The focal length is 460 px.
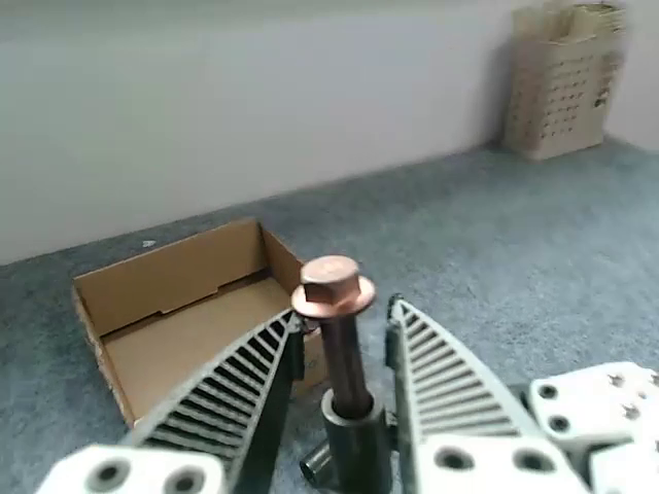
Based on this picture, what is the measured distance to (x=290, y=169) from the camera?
1.817ft

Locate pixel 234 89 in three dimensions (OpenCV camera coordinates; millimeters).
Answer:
(-97, -161, 478)

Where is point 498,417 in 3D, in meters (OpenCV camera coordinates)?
(0.030, 0.030, 0.082)

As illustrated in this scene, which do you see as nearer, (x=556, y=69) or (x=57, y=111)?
(x=57, y=111)

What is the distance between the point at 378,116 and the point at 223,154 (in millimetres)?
199

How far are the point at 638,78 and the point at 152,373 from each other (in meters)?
0.84

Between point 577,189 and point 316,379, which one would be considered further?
point 577,189

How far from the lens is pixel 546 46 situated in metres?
0.56

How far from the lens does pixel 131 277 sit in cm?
36.4

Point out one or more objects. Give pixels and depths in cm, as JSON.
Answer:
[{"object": "copper bolt", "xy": [330, 293], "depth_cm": 10.6}]

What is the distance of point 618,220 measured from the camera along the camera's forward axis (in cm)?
49.8

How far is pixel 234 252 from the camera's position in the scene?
40.5cm

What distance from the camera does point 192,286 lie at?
390 millimetres

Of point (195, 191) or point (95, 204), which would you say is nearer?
point (95, 204)

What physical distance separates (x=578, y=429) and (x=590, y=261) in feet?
1.20

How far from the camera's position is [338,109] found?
546 mm

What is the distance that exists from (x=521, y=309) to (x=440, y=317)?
0.07 meters

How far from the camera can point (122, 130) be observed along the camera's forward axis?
44.6cm
